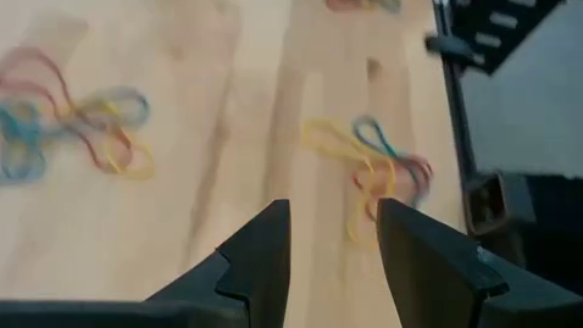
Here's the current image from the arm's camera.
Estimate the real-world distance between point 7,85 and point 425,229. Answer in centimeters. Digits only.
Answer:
36
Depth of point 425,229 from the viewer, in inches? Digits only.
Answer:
3
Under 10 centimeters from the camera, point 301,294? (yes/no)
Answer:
No.
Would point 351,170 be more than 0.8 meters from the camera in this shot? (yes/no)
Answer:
No.
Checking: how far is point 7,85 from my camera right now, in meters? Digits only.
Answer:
0.32
